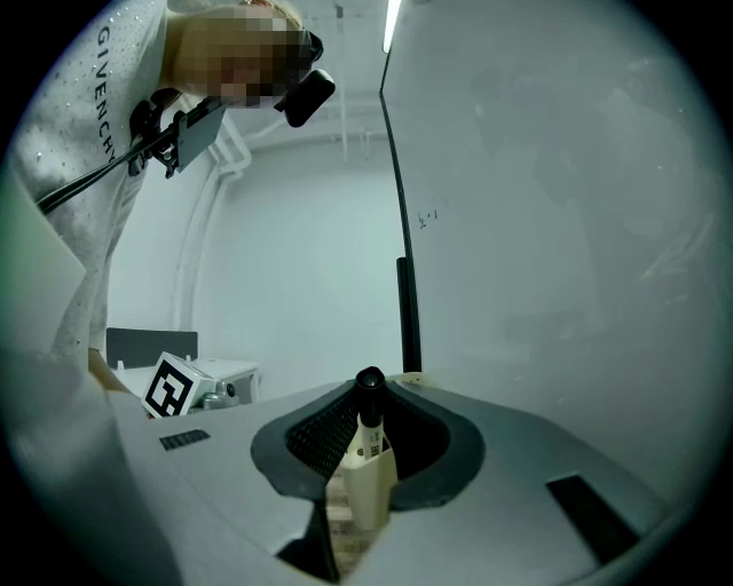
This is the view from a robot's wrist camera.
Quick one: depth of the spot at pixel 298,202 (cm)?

About 166.7 cm.

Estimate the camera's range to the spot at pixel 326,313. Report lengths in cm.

About 152.3 cm.

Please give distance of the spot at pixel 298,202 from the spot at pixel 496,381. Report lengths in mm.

About 2047 mm.

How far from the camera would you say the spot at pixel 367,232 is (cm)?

About 164.8 cm.

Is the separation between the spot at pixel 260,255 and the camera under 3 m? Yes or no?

Yes.

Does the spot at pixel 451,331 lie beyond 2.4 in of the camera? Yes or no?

Yes.

